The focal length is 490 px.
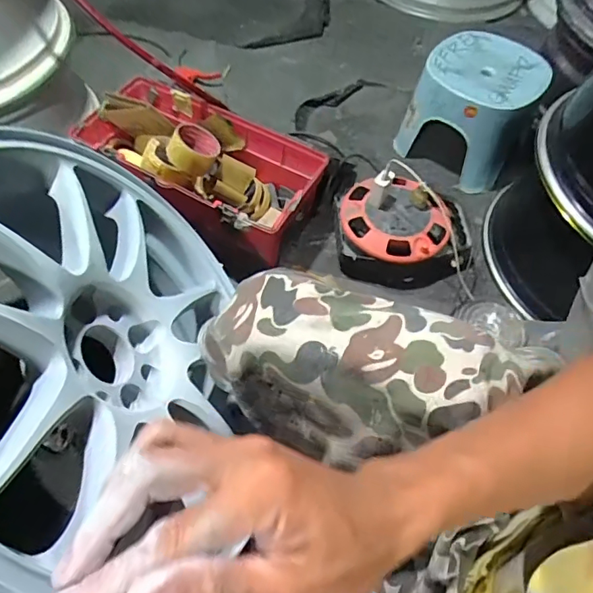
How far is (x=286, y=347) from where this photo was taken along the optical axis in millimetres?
385

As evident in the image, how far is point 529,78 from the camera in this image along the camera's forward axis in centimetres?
100.9

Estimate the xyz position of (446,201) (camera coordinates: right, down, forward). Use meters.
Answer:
(0.294, -0.187, 0.961)

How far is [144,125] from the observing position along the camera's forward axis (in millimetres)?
931

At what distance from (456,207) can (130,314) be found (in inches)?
27.51

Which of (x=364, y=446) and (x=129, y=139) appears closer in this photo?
(x=364, y=446)

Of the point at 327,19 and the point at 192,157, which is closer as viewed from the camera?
the point at 192,157

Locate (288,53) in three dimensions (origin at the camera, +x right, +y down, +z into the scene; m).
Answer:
(-0.021, -0.619, 1.251)

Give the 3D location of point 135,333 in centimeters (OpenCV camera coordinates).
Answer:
(-17.4, 4.0, 52.9)

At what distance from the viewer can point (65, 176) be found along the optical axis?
1.595 feet

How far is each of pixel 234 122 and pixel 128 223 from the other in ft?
1.41

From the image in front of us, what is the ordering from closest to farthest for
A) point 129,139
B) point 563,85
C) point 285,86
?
point 129,139 < point 563,85 < point 285,86

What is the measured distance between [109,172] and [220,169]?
0.43m

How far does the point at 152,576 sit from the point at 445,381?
9.95 inches

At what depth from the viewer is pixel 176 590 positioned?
0.612ft

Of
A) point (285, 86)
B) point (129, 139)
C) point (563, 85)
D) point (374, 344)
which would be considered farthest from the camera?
point (285, 86)

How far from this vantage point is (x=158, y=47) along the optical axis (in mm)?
1279

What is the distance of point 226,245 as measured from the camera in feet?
2.91

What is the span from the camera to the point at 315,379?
0.38 meters

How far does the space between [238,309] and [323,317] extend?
0.232ft

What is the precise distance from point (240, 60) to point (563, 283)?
3.091 ft

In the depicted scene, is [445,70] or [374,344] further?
[445,70]

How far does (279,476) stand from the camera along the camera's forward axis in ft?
0.71
